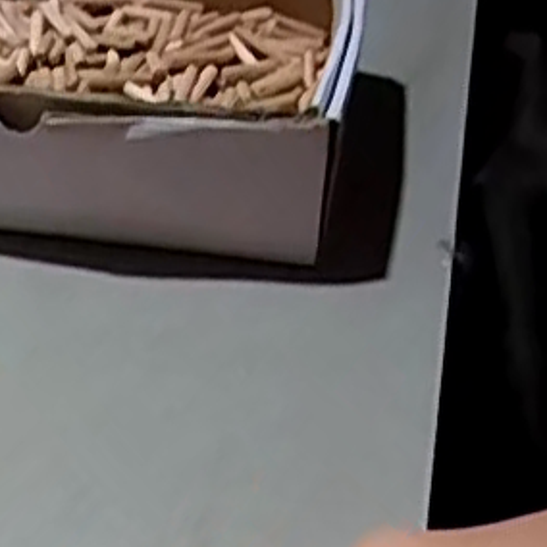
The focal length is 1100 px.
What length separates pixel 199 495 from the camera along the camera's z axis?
364 millimetres

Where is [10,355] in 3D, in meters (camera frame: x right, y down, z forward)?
(-0.098, 0.030, 0.405)

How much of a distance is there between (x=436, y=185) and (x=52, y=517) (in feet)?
0.88

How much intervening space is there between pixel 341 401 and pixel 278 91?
7.38 inches

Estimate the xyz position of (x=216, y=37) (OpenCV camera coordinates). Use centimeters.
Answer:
(-2.8, -11.6, 55.2)

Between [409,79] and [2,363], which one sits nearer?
[2,363]

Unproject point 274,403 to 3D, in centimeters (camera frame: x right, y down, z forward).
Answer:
(0.0, 4.8, 40.4)

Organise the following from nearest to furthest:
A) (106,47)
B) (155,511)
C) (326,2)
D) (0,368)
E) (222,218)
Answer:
(155,511) → (0,368) → (222,218) → (106,47) → (326,2)

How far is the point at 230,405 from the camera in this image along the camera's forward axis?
40.0cm

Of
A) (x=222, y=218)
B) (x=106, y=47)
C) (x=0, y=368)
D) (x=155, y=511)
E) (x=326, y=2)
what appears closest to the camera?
(x=155, y=511)

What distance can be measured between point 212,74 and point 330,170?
0.363 ft

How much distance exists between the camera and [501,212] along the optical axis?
1.12 meters

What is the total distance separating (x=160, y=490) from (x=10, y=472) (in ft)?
0.17

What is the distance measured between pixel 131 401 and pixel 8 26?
23.7cm

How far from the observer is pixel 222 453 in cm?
37.9

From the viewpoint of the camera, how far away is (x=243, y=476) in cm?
37.3

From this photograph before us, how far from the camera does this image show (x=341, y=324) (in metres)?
0.43

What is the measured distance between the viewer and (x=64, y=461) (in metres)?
0.37

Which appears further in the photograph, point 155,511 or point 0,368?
point 0,368

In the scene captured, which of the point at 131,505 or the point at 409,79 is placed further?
the point at 409,79

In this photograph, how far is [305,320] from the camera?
0.43m

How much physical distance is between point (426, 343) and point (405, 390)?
37 mm

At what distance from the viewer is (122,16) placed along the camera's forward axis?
0.56 meters
